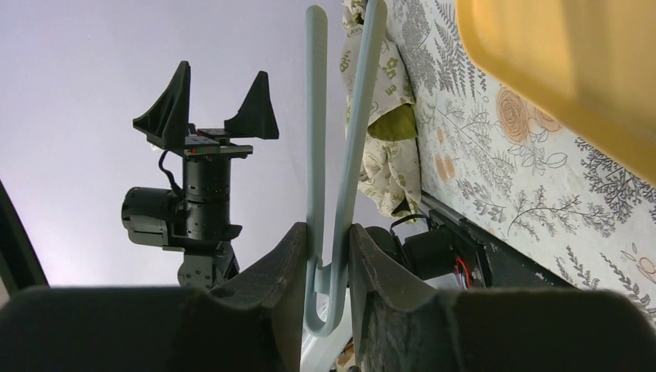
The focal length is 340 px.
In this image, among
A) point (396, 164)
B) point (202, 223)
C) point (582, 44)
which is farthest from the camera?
point (396, 164)

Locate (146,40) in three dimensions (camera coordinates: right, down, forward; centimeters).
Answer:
(-40.1, -32.3, 71.9)

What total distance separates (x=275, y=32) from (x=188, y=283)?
544mm

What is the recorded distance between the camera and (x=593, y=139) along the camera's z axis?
5.50 inches

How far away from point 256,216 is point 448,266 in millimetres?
482

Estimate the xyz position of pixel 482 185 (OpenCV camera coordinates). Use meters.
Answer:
(0.144, -0.004, 0.317)

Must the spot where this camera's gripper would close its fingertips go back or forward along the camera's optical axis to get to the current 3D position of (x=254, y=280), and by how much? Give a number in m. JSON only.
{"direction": "back", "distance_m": 0.068}

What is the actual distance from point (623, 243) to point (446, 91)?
218mm

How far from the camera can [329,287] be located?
14.2 centimetres

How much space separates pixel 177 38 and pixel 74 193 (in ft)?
1.45

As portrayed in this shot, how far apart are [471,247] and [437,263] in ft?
0.22

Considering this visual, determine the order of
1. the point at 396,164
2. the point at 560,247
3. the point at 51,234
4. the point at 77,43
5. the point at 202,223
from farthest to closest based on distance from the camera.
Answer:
the point at 51,234 → the point at 77,43 → the point at 396,164 → the point at 202,223 → the point at 560,247

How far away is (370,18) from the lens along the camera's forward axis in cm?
12.0

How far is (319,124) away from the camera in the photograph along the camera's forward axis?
13.8 centimetres

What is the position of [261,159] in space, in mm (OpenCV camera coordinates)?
(-158, -70, 763)

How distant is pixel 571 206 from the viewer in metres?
0.19

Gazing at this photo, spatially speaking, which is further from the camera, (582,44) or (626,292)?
(626,292)

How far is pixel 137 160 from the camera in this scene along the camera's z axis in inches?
30.28

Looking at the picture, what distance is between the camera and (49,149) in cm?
76.5

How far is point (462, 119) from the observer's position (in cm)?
31.6

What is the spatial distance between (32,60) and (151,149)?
12.05 inches

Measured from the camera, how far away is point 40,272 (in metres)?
0.83

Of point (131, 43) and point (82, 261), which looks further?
point (82, 261)

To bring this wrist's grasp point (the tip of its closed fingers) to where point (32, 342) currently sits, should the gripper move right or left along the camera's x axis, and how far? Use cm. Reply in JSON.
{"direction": "left", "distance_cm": 2.6}

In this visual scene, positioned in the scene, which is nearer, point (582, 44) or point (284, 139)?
point (582, 44)

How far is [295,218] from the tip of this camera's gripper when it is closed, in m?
0.64

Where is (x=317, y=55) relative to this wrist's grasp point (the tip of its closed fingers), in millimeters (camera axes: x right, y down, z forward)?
(-5, -71, -19)
